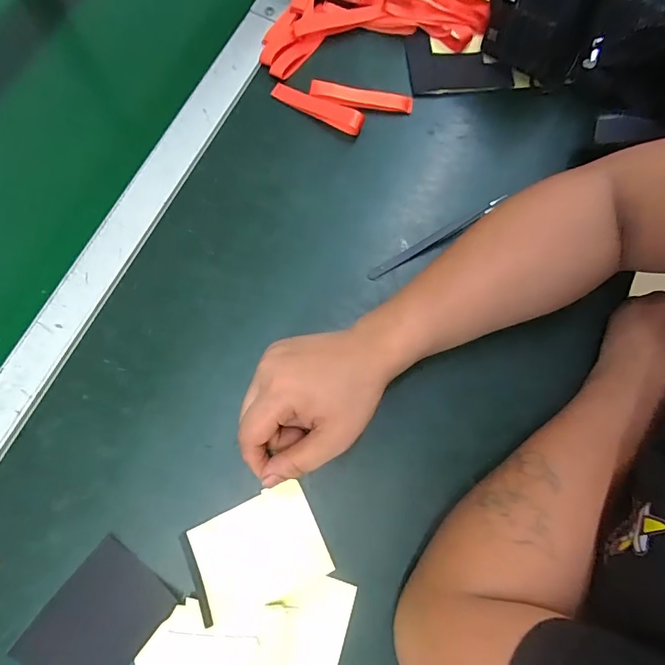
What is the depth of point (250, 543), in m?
0.33
